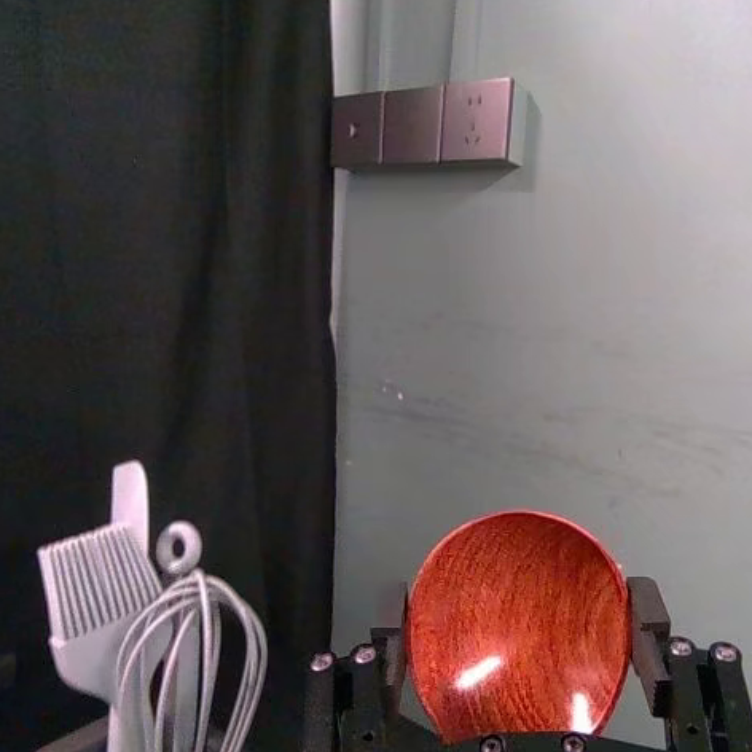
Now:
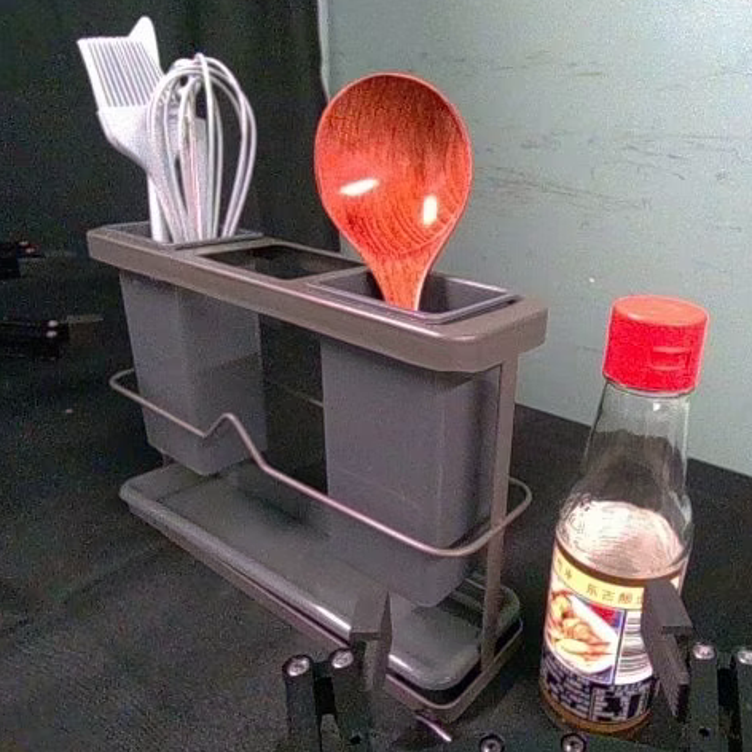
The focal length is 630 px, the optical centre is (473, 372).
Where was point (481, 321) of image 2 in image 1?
out of view
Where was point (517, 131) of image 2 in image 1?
[537, 400]
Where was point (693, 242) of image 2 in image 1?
[737, 541]
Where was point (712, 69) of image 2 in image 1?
[751, 366]
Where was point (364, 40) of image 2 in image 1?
[377, 293]
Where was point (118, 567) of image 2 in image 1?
out of view
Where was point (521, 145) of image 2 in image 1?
[542, 416]
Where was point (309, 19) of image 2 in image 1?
[323, 271]
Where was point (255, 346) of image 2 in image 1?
out of view
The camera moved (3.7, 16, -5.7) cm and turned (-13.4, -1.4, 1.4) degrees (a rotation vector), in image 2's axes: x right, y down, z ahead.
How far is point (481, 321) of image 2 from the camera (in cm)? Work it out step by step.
Match in image 1: out of view, so can't triangulate
Estimated depth ≈ 20.3 cm
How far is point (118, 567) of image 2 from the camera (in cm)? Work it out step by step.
Match in image 1: out of view, so can't triangulate
Estimated depth ≈ 32.4 cm
